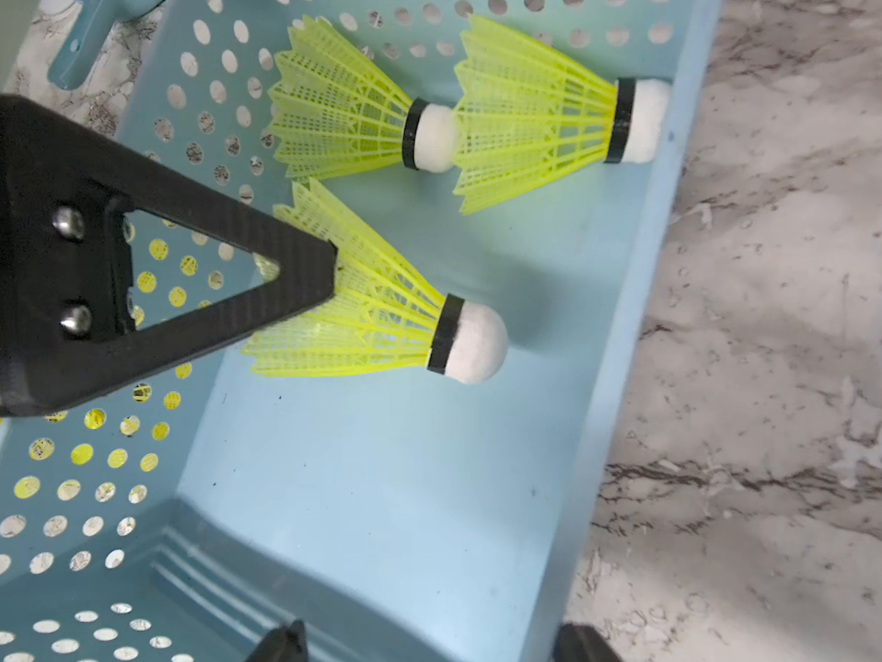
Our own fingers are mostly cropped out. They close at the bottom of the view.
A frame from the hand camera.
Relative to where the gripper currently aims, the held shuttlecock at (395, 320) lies 8mm to the left and 36mm up.
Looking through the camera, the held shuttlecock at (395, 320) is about 152mm away.
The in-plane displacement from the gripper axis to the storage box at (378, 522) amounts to 17mm to the left and 51mm down.
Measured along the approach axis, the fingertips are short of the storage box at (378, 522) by 95mm.
